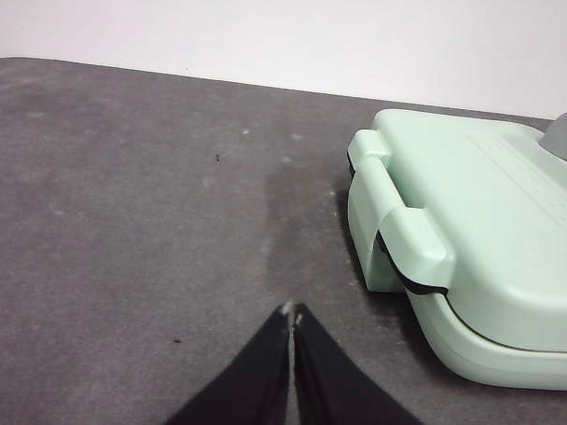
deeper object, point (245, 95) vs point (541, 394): point (245, 95)
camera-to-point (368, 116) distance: 24.9 inches
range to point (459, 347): 8.5 inches
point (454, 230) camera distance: 9.2 inches
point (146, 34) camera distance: 25.5 inches
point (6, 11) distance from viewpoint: 24.3 inches
